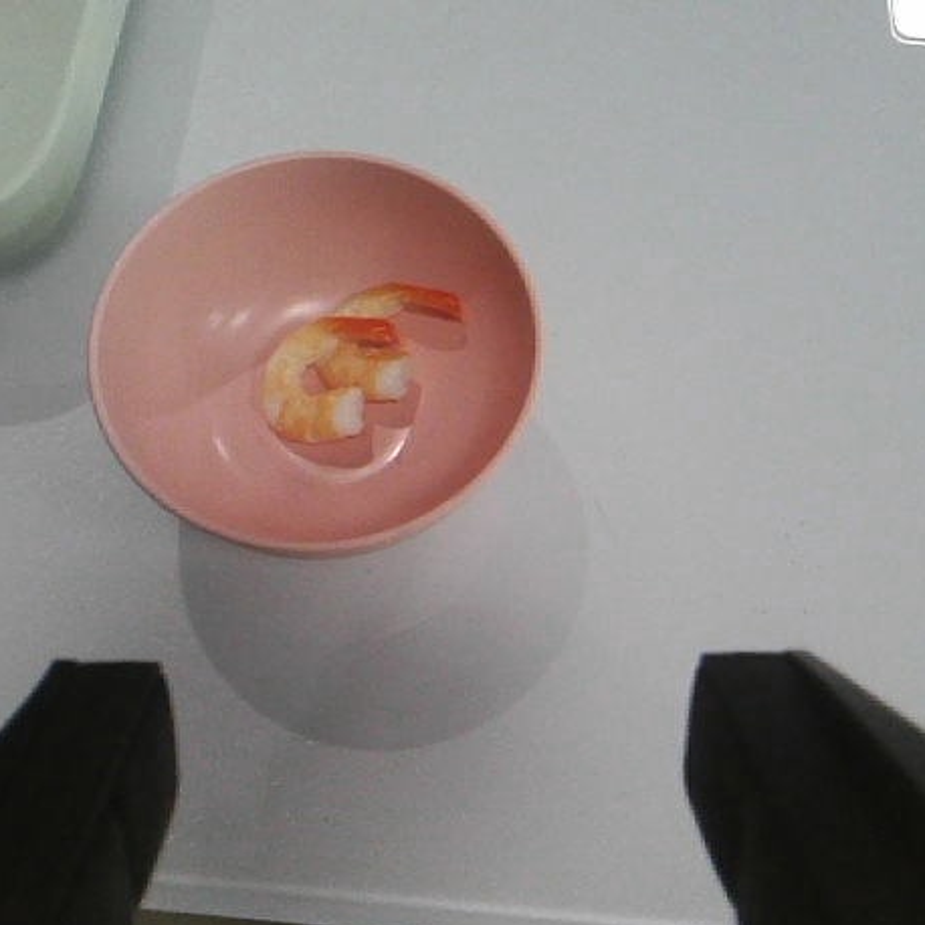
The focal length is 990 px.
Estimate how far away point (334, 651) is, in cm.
31.8
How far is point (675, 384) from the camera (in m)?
0.352
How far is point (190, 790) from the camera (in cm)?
30.2
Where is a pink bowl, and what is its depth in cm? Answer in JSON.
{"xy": [257, 251], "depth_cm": 33.4}
